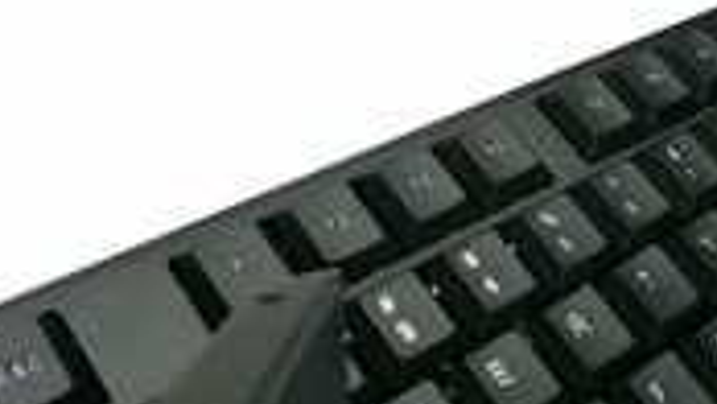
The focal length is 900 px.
- Give me the direct distance from the surface at (492, 352) to the surface at (508, 175). (Unit: meters) Just the number.
= 0.040
- Report the depth value at the surface at (669, 344). (Unit: meters) Just the number.
= 0.164
- The surface at (574, 397) is how far from the camera in meters? Just the number.
= 0.154
- Compute the depth of the surface at (109, 35) in camera coordinates. (Unit: meters) Just the number.
= 0.217
- What's the distance to the surface at (508, 175) from the camera position in meters? Just the number.
= 0.176
- Measure the straight-line distance from the surface at (109, 35) to the surface at (669, 344). (Unit: meters) Just the number.
= 0.141
- Please tell me whether the surface at (323, 253) or the surface at (162, 142) is farther from the camera.
= surface at (162, 142)
- Give me the range from the camera to the surface at (492, 352). (Unit: meters) Just the number.
= 0.153
